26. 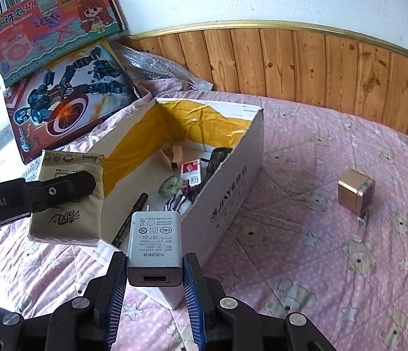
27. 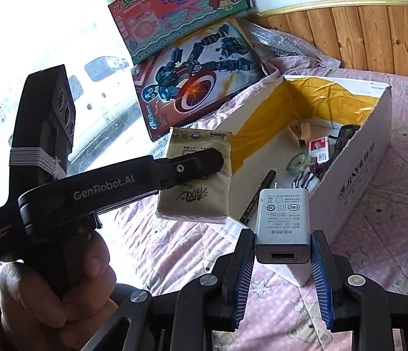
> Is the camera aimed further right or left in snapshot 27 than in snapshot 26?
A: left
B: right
A
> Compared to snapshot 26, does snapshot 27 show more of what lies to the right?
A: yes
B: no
B
